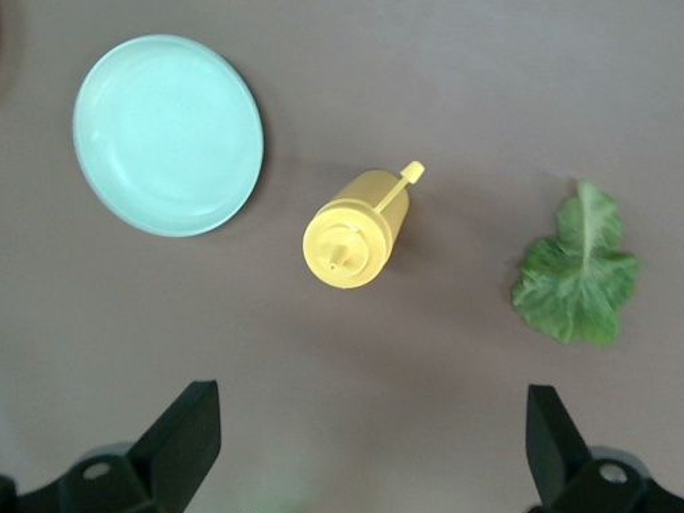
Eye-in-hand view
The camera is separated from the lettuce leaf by 50.3 cm.
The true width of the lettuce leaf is 10.6 cm.
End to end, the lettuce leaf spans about 15.1 cm.
